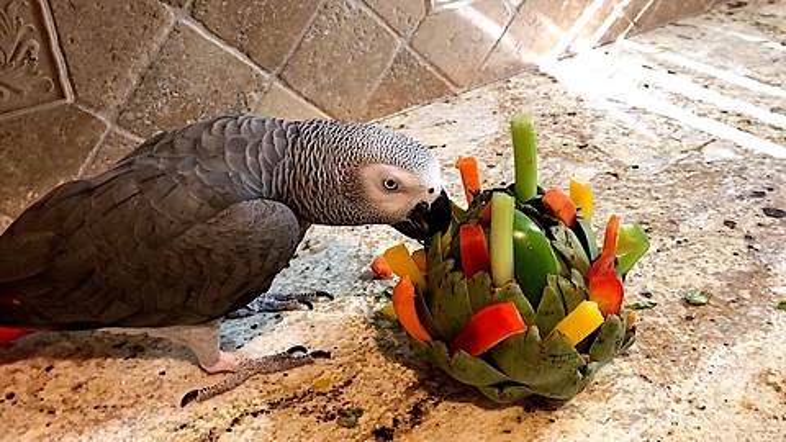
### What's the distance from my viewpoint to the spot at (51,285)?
Estimated at 24.8 inches.

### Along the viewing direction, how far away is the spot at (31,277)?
Around 24.9 inches.

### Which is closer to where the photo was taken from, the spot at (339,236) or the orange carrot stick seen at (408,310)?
That would be the orange carrot stick seen at (408,310).

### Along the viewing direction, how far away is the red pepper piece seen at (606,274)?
About 23.8 inches from the camera.

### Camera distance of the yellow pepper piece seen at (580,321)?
I'd estimate 23.1 inches.

